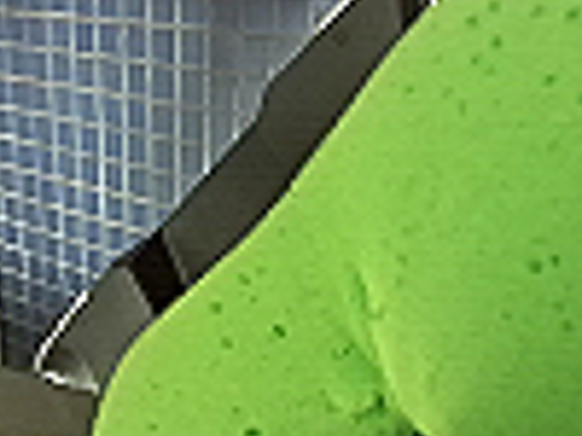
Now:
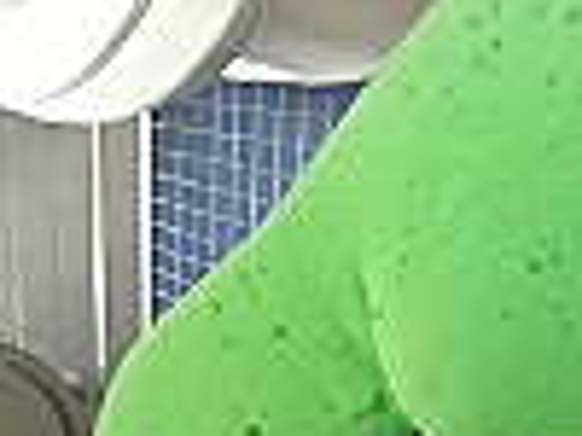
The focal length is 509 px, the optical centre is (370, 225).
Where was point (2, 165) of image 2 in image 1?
out of view
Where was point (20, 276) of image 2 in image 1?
out of view
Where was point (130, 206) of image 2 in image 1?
out of view
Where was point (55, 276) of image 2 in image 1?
out of view
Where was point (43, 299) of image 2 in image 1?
out of view
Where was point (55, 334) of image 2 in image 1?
out of view
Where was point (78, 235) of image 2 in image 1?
out of view
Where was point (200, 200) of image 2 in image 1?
[36, 99]
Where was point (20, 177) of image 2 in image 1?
out of view
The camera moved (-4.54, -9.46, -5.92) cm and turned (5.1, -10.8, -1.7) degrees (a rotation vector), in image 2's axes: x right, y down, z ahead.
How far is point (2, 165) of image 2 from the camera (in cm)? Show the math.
In image 1: out of view, so can't triangulate
Estimated depth ≈ 89.0 cm
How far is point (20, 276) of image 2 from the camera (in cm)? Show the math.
In image 1: out of view, so can't triangulate
Estimated depth ≈ 94.9 cm
